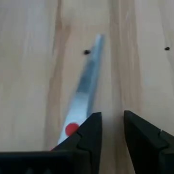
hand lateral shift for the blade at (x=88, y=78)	Left 0.7 inches
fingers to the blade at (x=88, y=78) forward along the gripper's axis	1.0 inches
